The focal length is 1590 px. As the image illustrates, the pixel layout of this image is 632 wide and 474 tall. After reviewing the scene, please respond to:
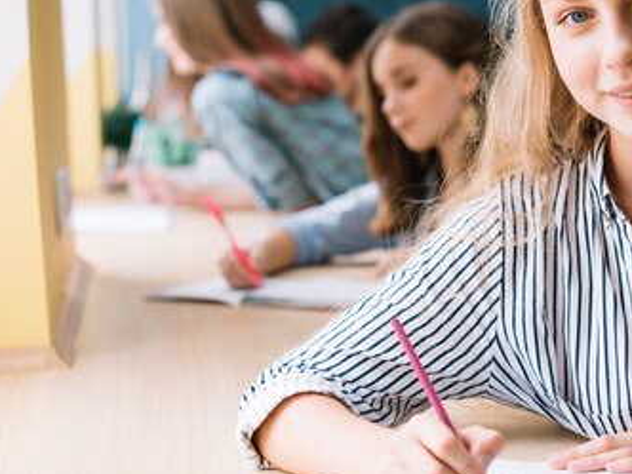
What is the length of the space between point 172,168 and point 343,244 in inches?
52.8

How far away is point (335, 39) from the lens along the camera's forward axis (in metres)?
4.66

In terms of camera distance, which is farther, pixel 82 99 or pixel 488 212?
pixel 82 99

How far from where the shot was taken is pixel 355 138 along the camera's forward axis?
341 cm

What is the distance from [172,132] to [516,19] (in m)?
2.43

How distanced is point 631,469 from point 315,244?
1254 millimetres

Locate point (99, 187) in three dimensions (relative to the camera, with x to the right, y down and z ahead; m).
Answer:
(-0.49, -0.11, 3.65)

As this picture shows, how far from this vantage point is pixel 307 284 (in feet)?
7.21

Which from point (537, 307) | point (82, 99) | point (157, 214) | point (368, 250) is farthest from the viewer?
point (82, 99)

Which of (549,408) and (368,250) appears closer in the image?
(549,408)

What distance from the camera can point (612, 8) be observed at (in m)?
1.24

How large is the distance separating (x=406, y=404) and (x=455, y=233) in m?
0.15

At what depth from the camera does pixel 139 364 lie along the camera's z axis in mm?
1754

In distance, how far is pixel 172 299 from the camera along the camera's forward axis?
215cm

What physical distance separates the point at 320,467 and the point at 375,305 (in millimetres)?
177

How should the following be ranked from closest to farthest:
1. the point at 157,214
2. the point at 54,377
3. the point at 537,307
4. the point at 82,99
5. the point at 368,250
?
the point at 537,307, the point at 54,377, the point at 368,250, the point at 157,214, the point at 82,99

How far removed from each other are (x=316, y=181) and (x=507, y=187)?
1898 millimetres

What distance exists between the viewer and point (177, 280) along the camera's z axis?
2.33 meters

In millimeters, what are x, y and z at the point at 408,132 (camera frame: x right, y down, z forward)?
(144, -163, 2464)

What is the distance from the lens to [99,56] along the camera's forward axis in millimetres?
4123

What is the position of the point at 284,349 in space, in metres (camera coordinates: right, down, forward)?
(-0.04, 0.13, 1.80)

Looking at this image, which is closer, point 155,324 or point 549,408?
point 549,408

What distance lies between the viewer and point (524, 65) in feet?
4.61
